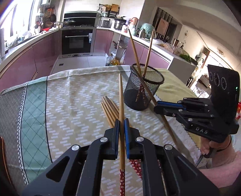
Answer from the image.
Estimate depth: the patterned beige-and-green tablecloth at column 72, row 93. Answer in a sentence. The range from the camera to the patterned beige-and-green tablecloth at column 72, row 93 is 23.5 cm.
Is the point at column 125, row 84 further back in the scene than the point at column 174, row 44? no
camera to the point at column 196, row 80 distance pls
Answer in a sentence. The distance from the camera to the point at column 196, row 80 comes out to 380.9 cm.
Which is closer: the point at column 116, row 130, the point at column 110, row 96? Answer in a sentence. Measured from the camera, the closer of the point at column 116, row 130 and the point at column 110, row 96 is the point at column 116, row 130.
Compare the point at column 128, row 55 with the point at column 81, row 45: which one is closer to the camera? Answer in a sentence. Out of the point at column 128, row 55 and the point at column 81, row 45, closest to the camera is the point at column 128, row 55.
What distance separates the point at column 128, row 55 from the patterned beige-and-green tablecloth at column 72, row 93? Answer in a sentence. A straight line from the point at column 128, row 55 to the patterned beige-and-green tablecloth at column 72, row 93 would be 131.6 cm long.
